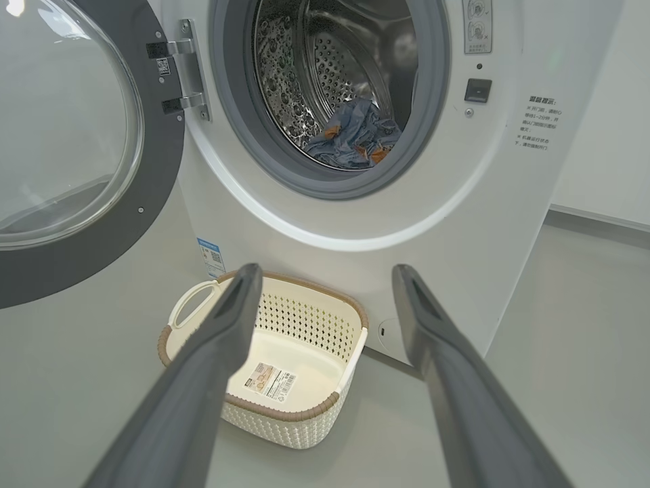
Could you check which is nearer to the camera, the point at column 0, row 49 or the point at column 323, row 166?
The point at column 0, row 49.
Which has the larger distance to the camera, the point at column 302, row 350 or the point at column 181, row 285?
The point at column 181, row 285.
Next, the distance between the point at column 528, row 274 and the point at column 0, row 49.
97.4cm.
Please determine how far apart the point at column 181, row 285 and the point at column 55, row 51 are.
53.0cm.
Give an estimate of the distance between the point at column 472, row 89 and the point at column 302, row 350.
48.9cm.
